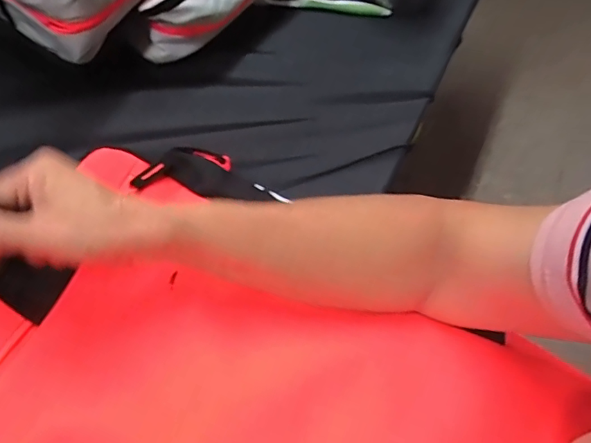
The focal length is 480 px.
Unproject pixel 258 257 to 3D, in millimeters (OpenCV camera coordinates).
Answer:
(-26, 25, 325)

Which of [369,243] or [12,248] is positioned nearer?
[12,248]

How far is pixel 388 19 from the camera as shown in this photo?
2.102 ft

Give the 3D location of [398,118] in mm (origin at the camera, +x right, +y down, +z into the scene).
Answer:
(108, -111, 528)

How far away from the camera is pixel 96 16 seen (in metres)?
0.412

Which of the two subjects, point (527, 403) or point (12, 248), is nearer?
point (12, 248)

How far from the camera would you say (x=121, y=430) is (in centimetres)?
30.5

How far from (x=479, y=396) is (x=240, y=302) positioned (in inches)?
7.30

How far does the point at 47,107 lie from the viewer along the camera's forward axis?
1.513 feet

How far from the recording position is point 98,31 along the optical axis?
42.7 centimetres

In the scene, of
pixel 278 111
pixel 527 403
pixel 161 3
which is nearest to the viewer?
pixel 527 403

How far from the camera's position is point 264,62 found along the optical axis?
0.552 metres

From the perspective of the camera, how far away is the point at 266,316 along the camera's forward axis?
13.52 inches

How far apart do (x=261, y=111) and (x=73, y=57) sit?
197 millimetres

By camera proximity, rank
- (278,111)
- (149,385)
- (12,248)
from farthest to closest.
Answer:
(278,111) > (149,385) > (12,248)

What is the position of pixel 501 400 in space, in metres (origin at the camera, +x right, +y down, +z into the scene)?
(0.145, 0.128, 0.362)

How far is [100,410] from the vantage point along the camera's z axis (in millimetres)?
310

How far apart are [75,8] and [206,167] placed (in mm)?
180

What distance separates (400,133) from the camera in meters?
0.519

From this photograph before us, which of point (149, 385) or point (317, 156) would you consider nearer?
point (149, 385)

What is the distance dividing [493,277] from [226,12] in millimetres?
362

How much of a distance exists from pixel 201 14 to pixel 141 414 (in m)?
0.372

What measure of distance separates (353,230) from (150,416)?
0.186 meters
